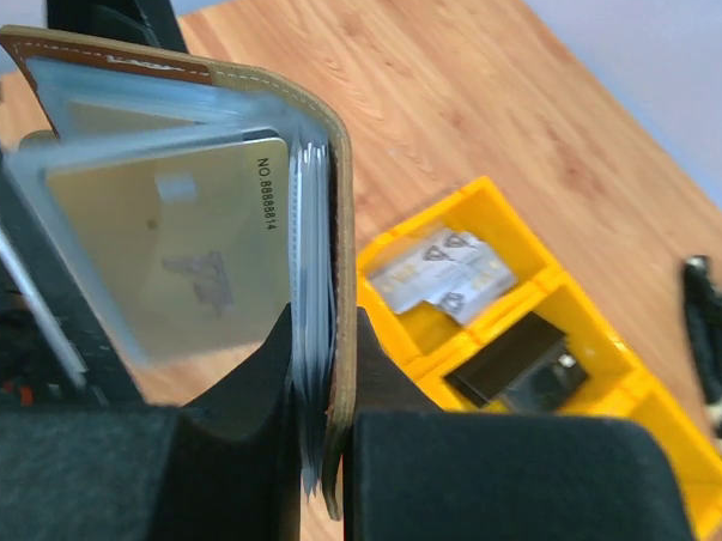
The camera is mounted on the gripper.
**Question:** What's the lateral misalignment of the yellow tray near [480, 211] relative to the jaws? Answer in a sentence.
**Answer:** I'd say 0.138 m to the right.

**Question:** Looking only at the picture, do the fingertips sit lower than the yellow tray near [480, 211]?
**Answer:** Yes.

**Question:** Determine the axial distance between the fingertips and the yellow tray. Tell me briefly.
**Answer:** Close to 0.291 m.

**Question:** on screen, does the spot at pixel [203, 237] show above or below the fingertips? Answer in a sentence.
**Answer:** The spot at pixel [203, 237] appears above the fingertips in the picture.

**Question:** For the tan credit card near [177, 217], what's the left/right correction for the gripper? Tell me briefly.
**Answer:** 0.042 m to the left or so.

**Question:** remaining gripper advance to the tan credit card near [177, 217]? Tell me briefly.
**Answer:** Close to 0.018 m.

